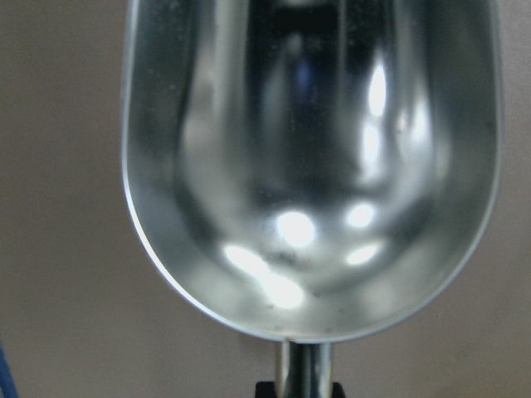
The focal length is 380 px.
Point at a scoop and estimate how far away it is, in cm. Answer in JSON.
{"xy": [312, 143], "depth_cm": 14.0}
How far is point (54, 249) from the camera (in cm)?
16.2
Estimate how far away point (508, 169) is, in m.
0.17
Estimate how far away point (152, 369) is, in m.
0.18
